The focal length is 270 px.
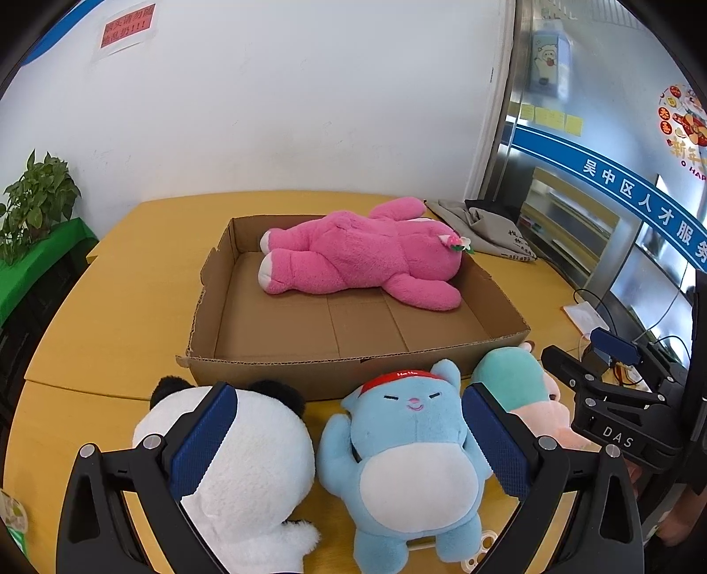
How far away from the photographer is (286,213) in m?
0.72

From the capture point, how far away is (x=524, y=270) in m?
0.68

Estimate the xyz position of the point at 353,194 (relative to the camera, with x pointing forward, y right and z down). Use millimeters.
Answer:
(929, 14, -401)

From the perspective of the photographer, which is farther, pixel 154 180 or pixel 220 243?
pixel 154 180

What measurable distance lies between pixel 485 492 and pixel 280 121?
1020mm

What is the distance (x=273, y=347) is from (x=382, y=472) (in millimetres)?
223

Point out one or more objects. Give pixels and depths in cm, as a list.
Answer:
- pink plush bear (367, 261): 41.5 cm
- blue bear plush (402, 459): 19.0 cm
- white panda plush (248, 464): 15.1 cm
- shallow cardboard box (248, 367): 23.4 cm

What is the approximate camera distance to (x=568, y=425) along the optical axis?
0.709 feet

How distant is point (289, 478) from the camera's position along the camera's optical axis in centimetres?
16.1

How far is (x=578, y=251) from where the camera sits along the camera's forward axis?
0.65m

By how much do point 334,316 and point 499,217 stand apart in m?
0.77

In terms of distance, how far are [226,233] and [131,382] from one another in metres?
0.29

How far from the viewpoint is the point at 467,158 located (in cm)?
91.6

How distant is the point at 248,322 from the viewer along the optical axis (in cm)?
37.9

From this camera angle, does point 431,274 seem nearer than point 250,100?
Yes

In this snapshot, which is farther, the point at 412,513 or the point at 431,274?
the point at 431,274

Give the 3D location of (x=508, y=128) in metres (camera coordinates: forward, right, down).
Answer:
(0.801, 0.656, -0.728)

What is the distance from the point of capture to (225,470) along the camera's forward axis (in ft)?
0.47
